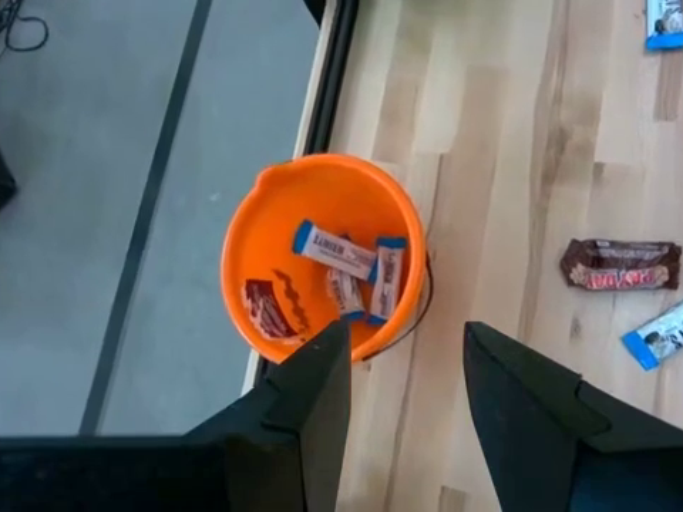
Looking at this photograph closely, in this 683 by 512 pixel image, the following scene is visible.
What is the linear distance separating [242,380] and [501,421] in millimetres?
1457

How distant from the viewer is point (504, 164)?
1.457 feet

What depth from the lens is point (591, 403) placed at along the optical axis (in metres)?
0.07

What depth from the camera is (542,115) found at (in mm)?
438

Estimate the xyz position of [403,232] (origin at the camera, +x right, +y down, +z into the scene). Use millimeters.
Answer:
(61, -23, 450)

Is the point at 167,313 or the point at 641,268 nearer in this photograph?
the point at 641,268

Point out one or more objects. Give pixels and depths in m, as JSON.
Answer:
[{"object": "orange basket", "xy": [327, 256], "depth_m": 0.446}]

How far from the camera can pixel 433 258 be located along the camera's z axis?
45.5 cm

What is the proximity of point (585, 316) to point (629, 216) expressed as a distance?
9.7 centimetres

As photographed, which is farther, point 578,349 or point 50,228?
point 50,228

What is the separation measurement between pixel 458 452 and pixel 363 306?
16.2 centimetres

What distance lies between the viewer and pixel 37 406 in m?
1.76

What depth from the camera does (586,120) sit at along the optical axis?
42.2 centimetres

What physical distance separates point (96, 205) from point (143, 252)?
320 millimetres

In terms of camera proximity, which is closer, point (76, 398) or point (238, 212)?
point (238, 212)

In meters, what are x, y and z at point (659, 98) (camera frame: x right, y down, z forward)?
(0.289, -0.143, 0.401)

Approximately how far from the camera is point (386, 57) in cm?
51.4

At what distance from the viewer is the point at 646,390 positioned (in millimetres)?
367
